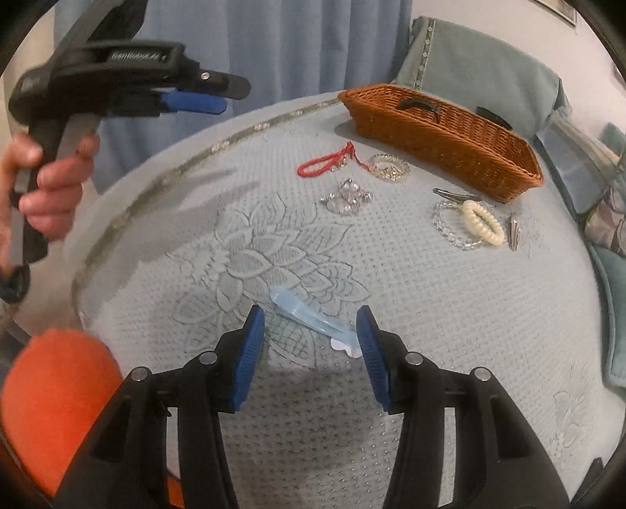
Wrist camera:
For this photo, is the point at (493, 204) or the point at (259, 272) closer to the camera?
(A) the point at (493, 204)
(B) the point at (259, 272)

(B) the point at (259, 272)

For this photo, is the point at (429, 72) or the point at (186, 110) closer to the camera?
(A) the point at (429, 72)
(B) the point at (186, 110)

(B) the point at (186, 110)

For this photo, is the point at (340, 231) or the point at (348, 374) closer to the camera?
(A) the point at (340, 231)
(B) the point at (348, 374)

(B) the point at (348, 374)

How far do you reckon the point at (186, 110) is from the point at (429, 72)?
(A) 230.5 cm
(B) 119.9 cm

(B) 119.9 cm

